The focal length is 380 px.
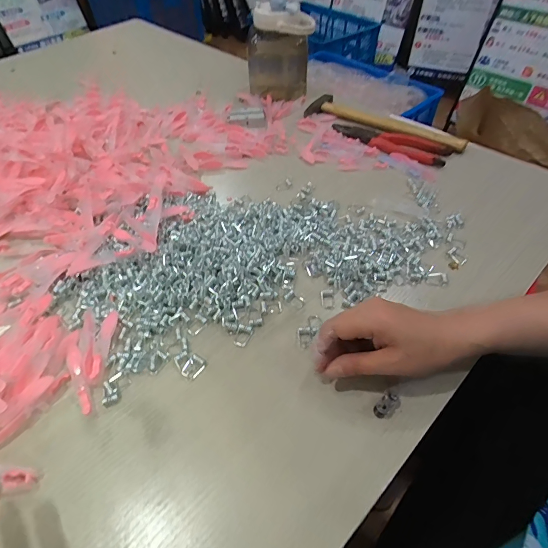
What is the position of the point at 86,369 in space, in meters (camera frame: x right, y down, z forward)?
(-0.176, 0.090, 0.353)

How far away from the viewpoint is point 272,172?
563mm

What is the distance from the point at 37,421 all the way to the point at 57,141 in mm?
436

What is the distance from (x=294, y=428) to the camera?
1.077ft

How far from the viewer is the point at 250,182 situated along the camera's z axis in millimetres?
554

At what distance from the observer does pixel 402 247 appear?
1.466ft

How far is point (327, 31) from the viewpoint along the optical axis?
241.2 cm

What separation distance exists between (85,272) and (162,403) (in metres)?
0.186

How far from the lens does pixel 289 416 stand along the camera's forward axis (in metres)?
0.334

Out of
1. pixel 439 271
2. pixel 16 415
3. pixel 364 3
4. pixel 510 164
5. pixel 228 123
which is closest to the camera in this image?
pixel 16 415

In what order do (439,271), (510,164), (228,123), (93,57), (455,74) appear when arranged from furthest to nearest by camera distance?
(455,74)
(93,57)
(228,123)
(510,164)
(439,271)

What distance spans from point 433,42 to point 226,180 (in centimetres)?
211.9

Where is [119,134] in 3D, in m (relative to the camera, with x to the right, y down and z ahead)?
(-0.253, -0.228, 0.616)

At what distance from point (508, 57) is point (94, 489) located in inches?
81.40

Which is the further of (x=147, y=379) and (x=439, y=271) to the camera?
(x=439, y=271)

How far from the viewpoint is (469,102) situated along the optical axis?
1.020 metres

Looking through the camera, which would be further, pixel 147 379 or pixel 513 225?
pixel 513 225

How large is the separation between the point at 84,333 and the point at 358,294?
0.288 m

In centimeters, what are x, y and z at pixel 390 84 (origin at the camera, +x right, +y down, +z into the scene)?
(46.4, -75.3, 149.8)

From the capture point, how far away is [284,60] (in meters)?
0.682

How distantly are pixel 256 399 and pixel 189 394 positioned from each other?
6.2 centimetres

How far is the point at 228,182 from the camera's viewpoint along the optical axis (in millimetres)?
556

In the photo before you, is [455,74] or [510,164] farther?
[455,74]
